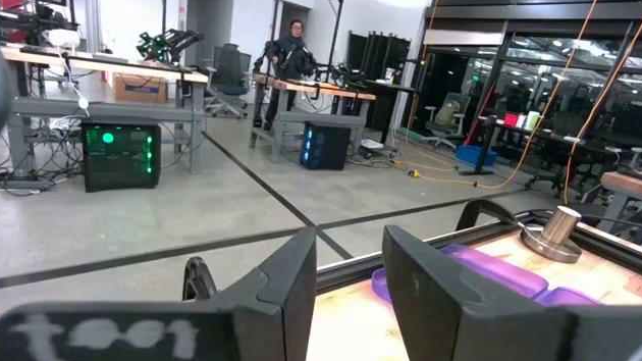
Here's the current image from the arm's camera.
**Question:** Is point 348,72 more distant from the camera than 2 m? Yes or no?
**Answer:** Yes

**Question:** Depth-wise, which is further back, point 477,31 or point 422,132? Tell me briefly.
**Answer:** Between point 477,31 and point 422,132, the object deeper in the scene is point 422,132.

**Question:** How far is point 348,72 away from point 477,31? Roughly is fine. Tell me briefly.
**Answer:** The 3D distance between point 348,72 and point 477,31 comes to 2.5 m.

